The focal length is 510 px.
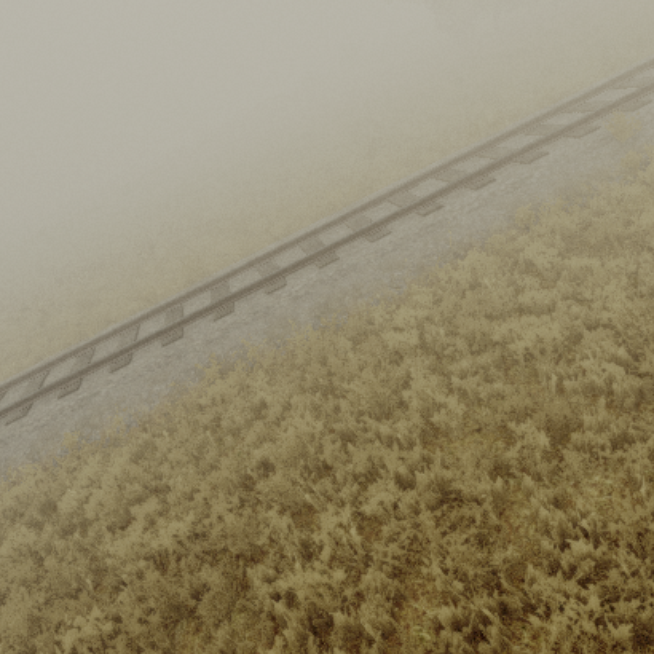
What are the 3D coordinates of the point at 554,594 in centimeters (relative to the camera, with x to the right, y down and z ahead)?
(173, 204, 432)

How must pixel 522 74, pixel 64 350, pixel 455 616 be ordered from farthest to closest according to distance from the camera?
1. pixel 522 74
2. pixel 64 350
3. pixel 455 616

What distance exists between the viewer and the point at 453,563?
4728mm

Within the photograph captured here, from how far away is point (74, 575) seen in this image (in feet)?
21.4

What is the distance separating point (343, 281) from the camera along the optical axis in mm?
10076

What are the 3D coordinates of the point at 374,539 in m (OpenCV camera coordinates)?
(0.47, 2.23, 5.69)

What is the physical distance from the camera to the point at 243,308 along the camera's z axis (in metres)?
10.5

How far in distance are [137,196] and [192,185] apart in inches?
436

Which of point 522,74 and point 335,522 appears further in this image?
point 522,74

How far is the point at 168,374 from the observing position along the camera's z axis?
9711 millimetres

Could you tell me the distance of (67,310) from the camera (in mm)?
17612

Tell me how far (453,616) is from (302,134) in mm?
31439

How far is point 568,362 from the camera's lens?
6.78 meters

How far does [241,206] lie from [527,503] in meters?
17.2

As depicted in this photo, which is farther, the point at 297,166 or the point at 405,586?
the point at 297,166

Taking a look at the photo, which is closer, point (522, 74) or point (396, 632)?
point (396, 632)

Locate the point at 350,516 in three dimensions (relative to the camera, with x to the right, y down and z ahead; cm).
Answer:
(21, 195, 557)

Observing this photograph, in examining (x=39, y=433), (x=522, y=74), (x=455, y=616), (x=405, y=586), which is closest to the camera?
(x=455, y=616)

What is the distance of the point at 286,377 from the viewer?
856 cm

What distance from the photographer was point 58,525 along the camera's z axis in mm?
7880

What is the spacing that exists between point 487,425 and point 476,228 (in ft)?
15.4

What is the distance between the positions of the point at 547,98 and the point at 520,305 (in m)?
9.42
